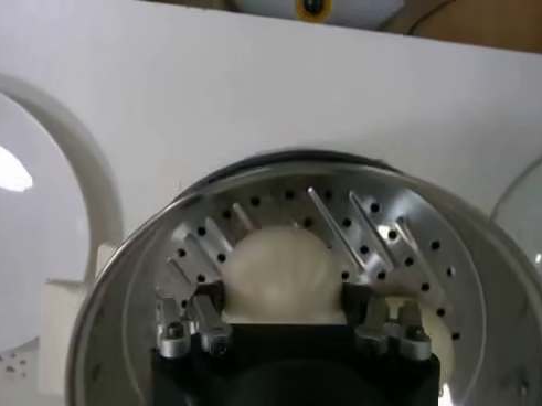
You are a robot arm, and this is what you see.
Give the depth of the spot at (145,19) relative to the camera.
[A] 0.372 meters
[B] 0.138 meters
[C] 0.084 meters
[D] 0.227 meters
A
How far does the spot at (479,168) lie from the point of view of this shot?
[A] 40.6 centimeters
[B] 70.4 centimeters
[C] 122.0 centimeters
A
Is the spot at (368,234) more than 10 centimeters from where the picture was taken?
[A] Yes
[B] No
A
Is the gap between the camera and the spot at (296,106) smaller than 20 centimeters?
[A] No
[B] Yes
A
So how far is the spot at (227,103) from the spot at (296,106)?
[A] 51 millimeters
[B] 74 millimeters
B
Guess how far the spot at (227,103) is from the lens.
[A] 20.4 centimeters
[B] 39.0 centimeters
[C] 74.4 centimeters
B
